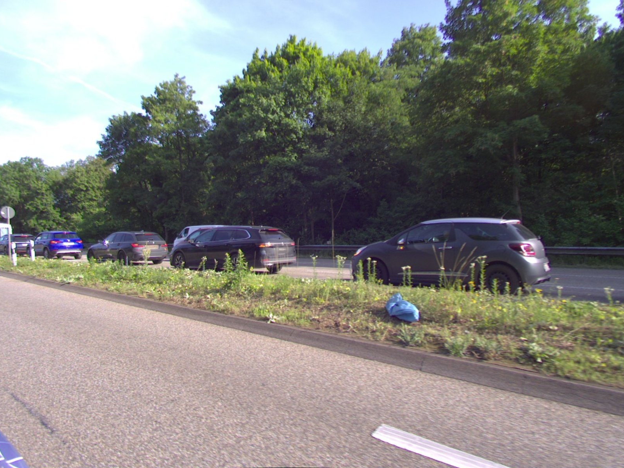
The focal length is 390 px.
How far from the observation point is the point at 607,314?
4693mm

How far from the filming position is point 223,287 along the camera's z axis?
28.2 feet

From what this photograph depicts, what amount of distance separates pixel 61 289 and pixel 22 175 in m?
69.1

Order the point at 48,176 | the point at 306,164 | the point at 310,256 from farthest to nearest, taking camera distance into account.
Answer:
the point at 48,176, the point at 306,164, the point at 310,256

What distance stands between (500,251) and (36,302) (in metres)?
10.2

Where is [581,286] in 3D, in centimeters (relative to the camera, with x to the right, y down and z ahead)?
(578, 110, 870)

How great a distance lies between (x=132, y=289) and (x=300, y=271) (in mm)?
5520

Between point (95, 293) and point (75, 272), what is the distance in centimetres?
420

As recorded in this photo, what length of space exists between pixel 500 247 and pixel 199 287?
627 centimetres

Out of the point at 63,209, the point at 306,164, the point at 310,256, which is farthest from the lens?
the point at 63,209

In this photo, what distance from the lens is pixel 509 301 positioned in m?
5.90

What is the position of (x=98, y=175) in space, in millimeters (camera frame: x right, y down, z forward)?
(-36750, -9753, 64983)

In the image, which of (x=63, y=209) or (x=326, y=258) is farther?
(x=63, y=209)

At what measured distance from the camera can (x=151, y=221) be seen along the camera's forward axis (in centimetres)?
4069

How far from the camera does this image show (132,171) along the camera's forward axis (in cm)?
3944

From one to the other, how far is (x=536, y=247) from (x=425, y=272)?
1.93 m

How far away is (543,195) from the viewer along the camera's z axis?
21.2 metres

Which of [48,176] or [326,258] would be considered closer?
[326,258]

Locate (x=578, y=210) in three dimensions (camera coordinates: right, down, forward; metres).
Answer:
(11.53, -0.98, 17.54)

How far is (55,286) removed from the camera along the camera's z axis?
38.0 ft

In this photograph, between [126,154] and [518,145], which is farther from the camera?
[126,154]

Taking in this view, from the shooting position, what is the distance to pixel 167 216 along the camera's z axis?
123 feet

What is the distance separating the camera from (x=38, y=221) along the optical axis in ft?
200
